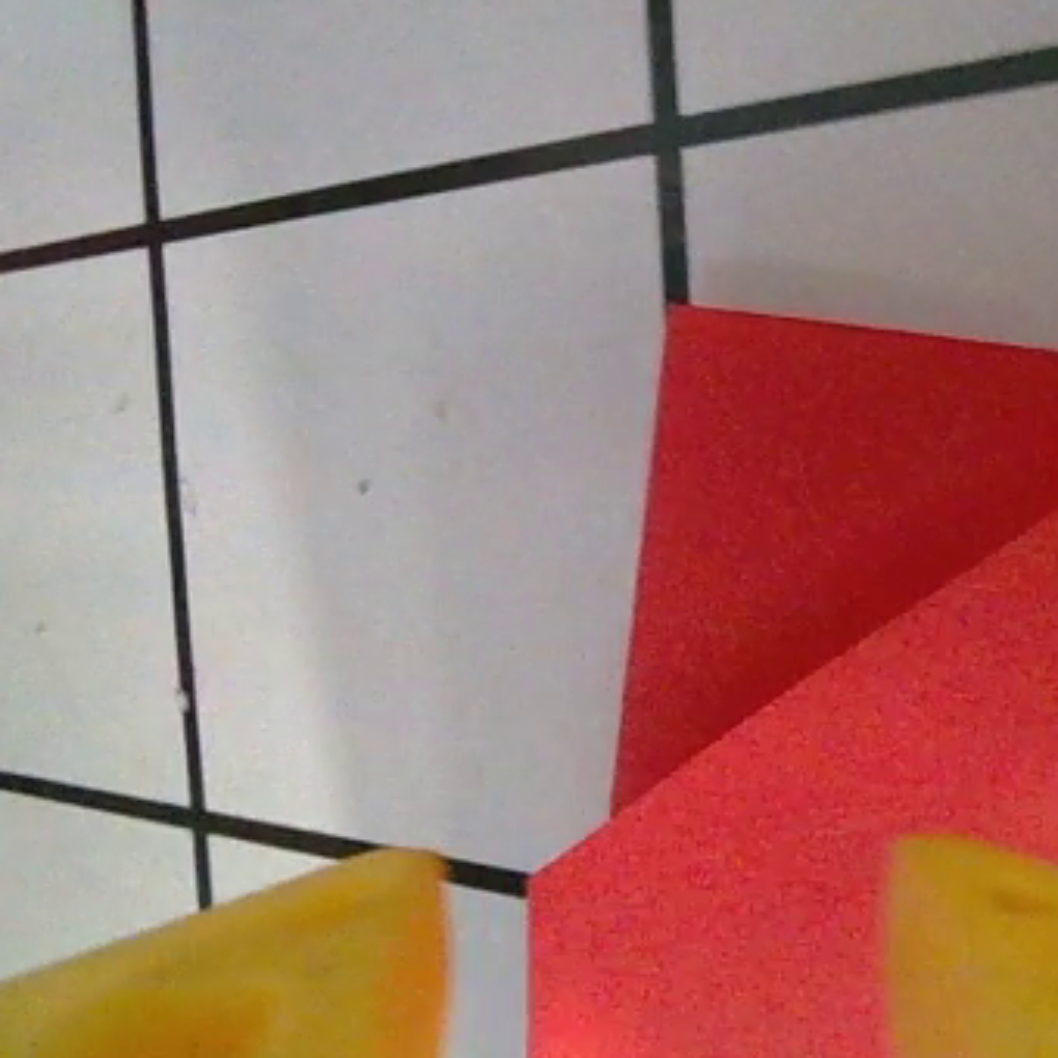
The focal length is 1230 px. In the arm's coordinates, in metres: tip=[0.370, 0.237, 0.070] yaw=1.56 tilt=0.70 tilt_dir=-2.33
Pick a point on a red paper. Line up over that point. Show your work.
Red paper: pixel (1047, 698)
Going straight down, the gripper lands at: (897, 759)
Gap right in the image ≈ 0.015 m
Gap up in the image ≈ 0.007 m
Image right, in the arm's axes = (cos(yaw), sin(yaw)) = (cos(1.56), sin(1.56)) = (0.011, 1.000)
Image up, in the arm's axes = (-sin(yaw), cos(yaw)) = (-1.000, 0.011)
Move = gap right · image right + gap up · image up = 0.015 · (0.011, 1.000) + 0.007 · (-1.000, 0.011) = (-0.007, 0.015) m
New position = tip + move = (0.370, 0.237) + (-0.007, 0.015) = (0.363, 0.252) m
Length of the move = √((-0.007)² + 0.015²) = 0.017 m
Lined up to begin with (within 0.02 m)? 0.017 < 0.02, so yes
